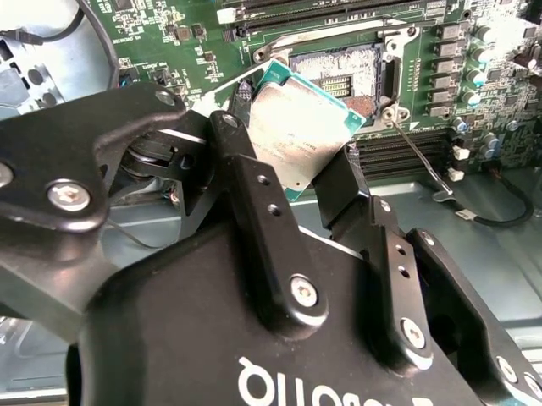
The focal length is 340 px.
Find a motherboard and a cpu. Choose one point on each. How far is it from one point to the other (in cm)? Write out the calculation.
Motherboard: pixel (170, 35), depth ≈ 20.2 cm
Cpu: pixel (296, 139), depth ≈ 14.7 cm
Gap in the image plane ≈ 10.3 cm
Depth gap = 20.2 − 14.7 = 5.5 cm
Total distance = √(gap in the image plane² + depth gap²) = √(10.3² + 5.5²) = 11.7 cm
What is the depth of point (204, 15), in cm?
19.5
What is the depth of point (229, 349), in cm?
6.1
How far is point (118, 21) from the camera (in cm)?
19.7
